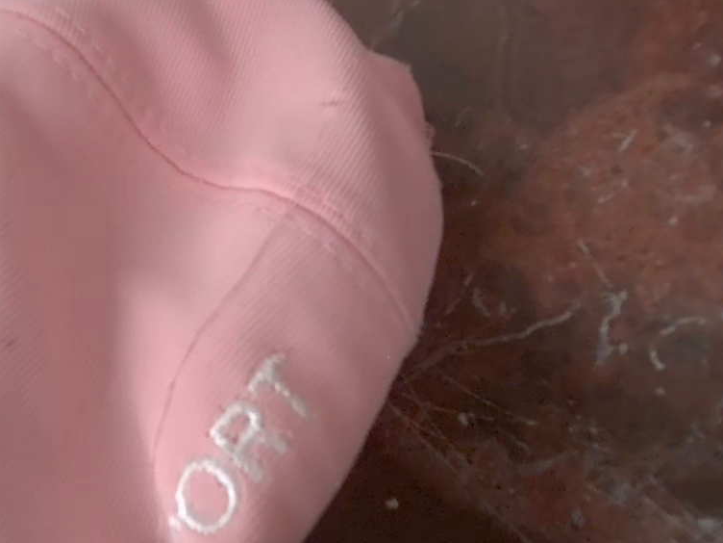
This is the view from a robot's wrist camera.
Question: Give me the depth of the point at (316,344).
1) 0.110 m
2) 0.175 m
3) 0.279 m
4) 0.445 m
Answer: 1) 0.110 m

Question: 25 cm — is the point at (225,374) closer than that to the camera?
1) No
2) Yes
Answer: 2) Yes

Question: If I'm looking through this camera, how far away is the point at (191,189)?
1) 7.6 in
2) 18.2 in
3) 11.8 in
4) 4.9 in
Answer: 4) 4.9 in

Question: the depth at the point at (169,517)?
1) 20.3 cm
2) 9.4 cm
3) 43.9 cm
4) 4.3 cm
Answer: 2) 9.4 cm

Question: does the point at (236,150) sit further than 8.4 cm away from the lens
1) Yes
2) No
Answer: 1) Yes

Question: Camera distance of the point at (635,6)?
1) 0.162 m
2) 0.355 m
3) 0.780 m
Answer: 1) 0.162 m

